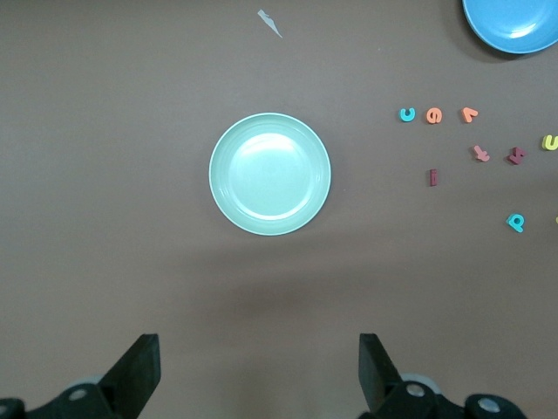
the green plate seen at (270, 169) vertical displacement from TCP boresight, wrist camera ... Up: 0.10 metres
fingertip advance needed to reach the green plate ... 0.41 metres
